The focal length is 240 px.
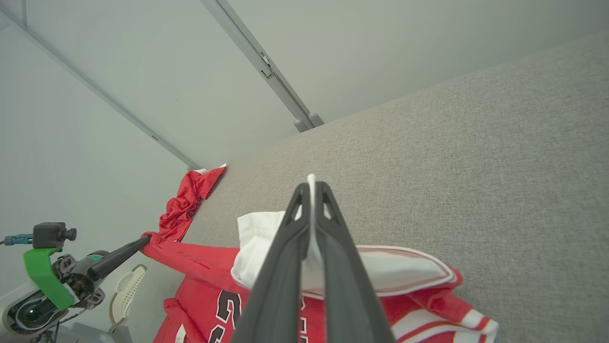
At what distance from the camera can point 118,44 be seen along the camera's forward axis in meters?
0.842

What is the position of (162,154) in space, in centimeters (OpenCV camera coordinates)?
(-80.2, -8.3, 131.3)

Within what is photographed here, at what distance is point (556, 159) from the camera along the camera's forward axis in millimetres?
184

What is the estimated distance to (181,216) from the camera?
1.806 ft

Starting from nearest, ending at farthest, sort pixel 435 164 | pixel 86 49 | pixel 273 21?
pixel 435 164 < pixel 273 21 < pixel 86 49

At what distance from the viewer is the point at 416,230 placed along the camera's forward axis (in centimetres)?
21.8

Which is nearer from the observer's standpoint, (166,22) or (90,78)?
(166,22)

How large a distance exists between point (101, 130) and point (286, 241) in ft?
4.857

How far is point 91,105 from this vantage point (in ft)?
3.599

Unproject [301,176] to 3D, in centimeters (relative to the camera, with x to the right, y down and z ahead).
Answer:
(-0.5, 1.1, 38.4)

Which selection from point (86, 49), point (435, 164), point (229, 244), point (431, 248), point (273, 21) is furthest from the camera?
point (86, 49)

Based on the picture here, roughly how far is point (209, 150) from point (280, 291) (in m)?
1.277

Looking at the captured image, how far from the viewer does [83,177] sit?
1.134 metres

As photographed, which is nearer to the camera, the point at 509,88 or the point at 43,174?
the point at 509,88

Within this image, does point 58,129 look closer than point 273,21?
No

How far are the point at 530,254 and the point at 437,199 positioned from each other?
79 millimetres

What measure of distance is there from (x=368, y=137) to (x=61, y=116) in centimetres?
143.1

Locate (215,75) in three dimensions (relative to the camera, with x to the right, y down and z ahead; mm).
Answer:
(-316, -332, 832)

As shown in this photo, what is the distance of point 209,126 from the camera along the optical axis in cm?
107.5

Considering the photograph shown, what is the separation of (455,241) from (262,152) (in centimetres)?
43.8

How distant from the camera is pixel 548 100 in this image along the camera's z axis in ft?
0.725

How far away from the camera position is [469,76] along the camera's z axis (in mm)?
314

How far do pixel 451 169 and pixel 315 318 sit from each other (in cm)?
19.7
